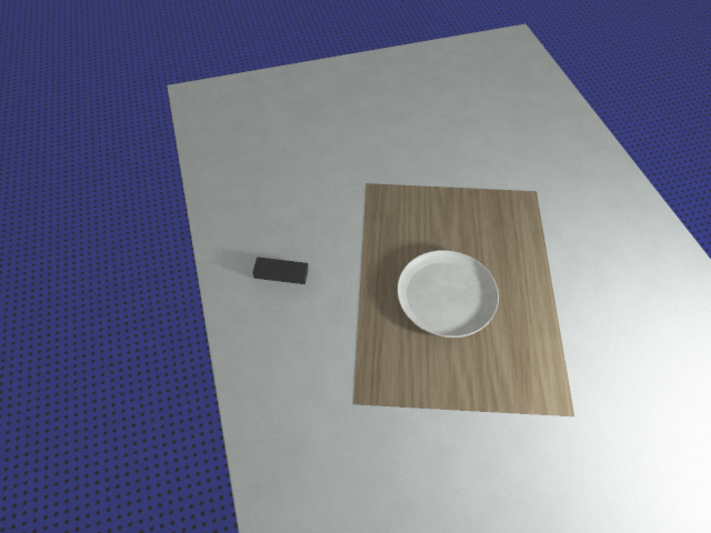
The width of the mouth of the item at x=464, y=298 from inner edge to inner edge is 0.203 m.
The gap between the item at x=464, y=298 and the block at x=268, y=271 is 0.193 m.
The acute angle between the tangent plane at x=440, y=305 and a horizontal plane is 0 degrees.
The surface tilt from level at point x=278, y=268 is 0 degrees.
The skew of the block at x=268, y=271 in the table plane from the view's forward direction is 83 degrees.
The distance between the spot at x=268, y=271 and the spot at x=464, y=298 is 0.412 m.
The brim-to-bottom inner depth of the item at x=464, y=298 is 0.017 m.
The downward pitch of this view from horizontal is 56 degrees.
